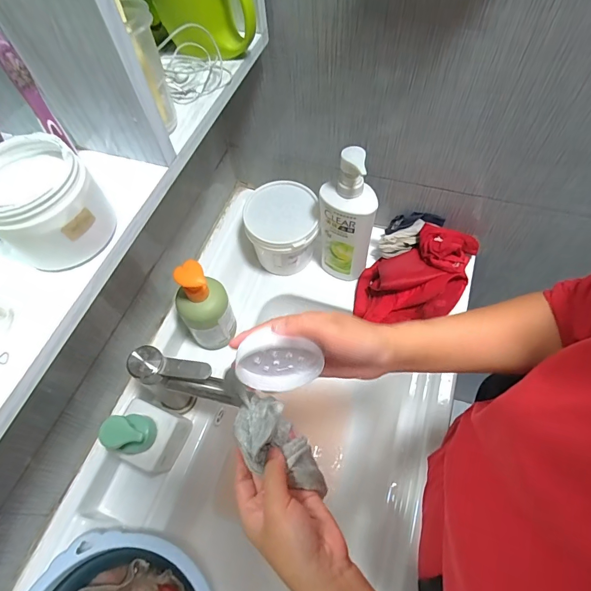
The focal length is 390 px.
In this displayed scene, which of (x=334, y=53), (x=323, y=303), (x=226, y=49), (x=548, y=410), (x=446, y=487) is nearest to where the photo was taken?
(x=548, y=410)

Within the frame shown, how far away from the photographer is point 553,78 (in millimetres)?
428

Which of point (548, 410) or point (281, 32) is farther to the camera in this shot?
point (281, 32)

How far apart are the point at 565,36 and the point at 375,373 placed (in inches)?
15.62

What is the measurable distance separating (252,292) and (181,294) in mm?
173

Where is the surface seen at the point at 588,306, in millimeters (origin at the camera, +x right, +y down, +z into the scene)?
(231, 8, 303)

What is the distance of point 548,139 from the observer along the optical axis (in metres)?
0.48

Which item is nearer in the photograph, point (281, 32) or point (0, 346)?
point (0, 346)

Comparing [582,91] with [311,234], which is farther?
[311,234]

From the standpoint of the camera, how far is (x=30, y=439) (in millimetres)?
422

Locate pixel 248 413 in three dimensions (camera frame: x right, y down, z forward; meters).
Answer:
(-0.045, 0.113, 0.370)

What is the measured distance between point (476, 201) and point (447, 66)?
0.23 meters

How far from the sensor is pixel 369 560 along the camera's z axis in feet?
1.68

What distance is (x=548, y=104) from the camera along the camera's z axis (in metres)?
0.45

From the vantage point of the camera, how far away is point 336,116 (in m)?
0.56

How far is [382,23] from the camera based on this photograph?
431 mm

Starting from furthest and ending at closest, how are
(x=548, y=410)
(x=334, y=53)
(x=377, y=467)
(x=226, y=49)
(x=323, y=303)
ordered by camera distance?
(x=323, y=303), (x=377, y=467), (x=334, y=53), (x=226, y=49), (x=548, y=410)

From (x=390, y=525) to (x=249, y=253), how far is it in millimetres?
487

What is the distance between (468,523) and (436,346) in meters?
0.14

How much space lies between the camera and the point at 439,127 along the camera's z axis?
0.52m

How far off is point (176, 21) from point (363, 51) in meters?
0.21

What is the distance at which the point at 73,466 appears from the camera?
0.50 meters

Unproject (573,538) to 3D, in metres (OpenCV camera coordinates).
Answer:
(0.151, 0.132, 0.210)
